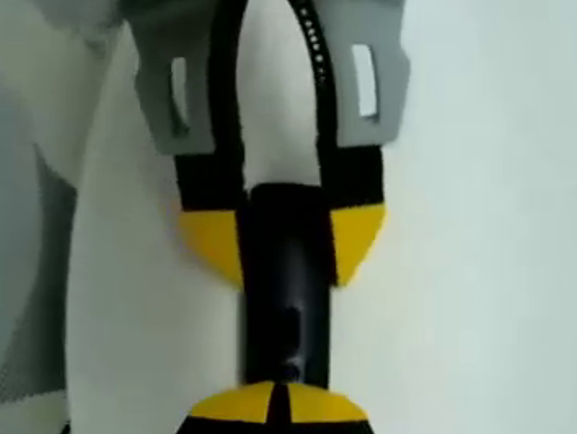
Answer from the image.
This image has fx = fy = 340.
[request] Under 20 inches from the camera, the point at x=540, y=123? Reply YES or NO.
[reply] YES
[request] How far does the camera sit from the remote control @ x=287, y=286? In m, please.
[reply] About 0.147 meters.
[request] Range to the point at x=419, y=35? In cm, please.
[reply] 19.1 centimeters from the camera.
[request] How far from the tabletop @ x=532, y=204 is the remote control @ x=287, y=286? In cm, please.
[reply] About 14.8 centimeters apart.
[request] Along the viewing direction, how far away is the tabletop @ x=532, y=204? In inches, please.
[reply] About 6.5 inches from the camera.
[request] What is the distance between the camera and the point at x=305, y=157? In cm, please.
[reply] The depth is 17.4 centimeters.
